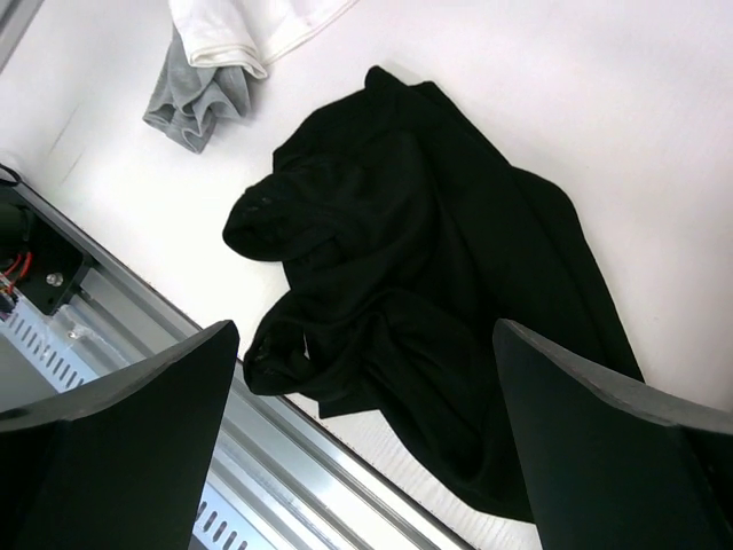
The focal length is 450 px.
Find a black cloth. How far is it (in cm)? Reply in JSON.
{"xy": [408, 235], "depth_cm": 28.2}
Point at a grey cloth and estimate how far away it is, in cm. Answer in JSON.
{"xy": [191, 96], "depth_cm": 36.8}
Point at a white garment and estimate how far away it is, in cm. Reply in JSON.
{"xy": [247, 33], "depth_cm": 38.6}
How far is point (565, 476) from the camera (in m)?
0.10
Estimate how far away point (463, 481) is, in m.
0.26
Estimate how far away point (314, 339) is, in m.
0.29
